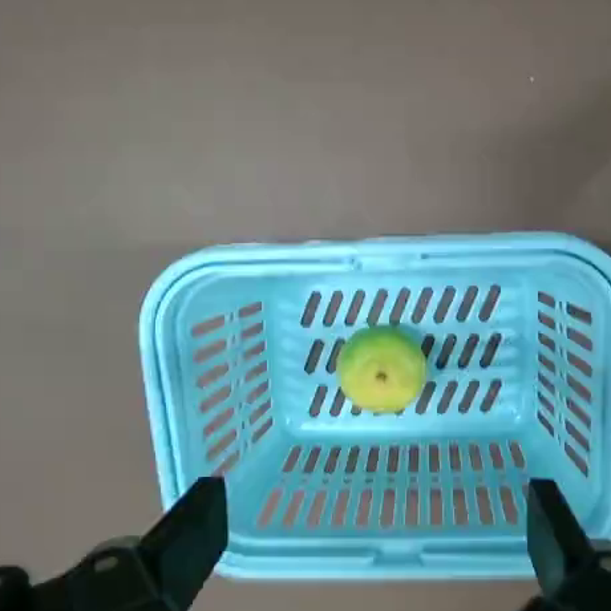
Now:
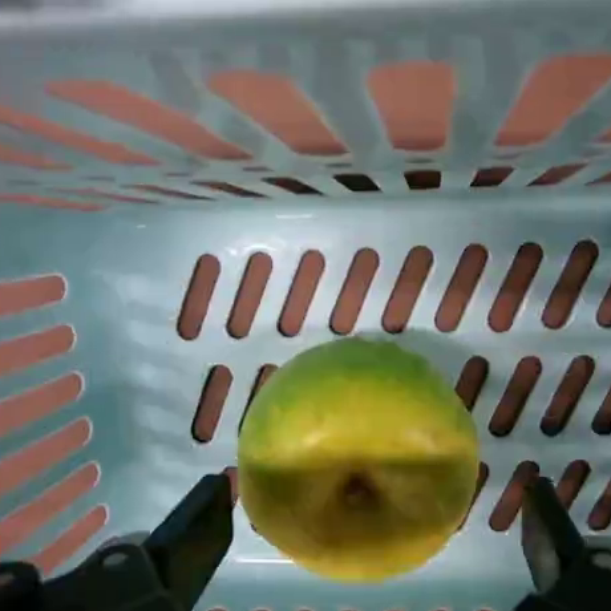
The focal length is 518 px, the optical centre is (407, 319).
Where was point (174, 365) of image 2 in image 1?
[299, 339]
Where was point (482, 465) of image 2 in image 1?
[433, 382]
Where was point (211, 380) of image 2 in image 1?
[314, 346]
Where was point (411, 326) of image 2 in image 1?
[401, 321]
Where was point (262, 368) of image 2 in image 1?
[336, 340]
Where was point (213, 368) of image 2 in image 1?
[315, 340]
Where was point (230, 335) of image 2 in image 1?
[324, 325]
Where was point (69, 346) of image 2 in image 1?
[262, 330]
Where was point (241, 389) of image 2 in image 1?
[327, 349]
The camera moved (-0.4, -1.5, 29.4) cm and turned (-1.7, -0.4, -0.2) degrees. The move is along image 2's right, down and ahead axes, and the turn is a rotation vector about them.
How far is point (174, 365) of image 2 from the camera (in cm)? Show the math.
Match in image 1: (299, 339)
Lens distortion: small
With the camera's turn undone = (299, 339) rotated by (1.7, 0.4, 0.2) degrees = (303, 323)
Disparity in x = 303 - 174 = 129 px
Pixels from centre = 303 - 407 = -104 px
Depth = (focal length × move right - pixels from centre × move ahead) / disparity = (518 × (-0.4) - (-104) × 29.4) / 129 = (-207.2 - (-3057.6)) / 129 = 2850.4 / 129 = 22.1 cm
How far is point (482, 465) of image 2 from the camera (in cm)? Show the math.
Match in image 1: (433, 382)
Lens distortion: small
With the camera's turn undone = (433, 382) rotated by (1.7, 0.4, 0.2) degrees = (436, 367)
Disparity in y = 367 - 465 = -98 px
Pixels from centre = 367 - 319 = 48 px
Depth = (focal length × move down - pixels from centre × move ahead) / disparity = (518 × (-1.5) - 48 × 29.4) / (-98) = (-777 - 1411.2) / (-98) = -2188.2 / (-98) = 22.3 cm
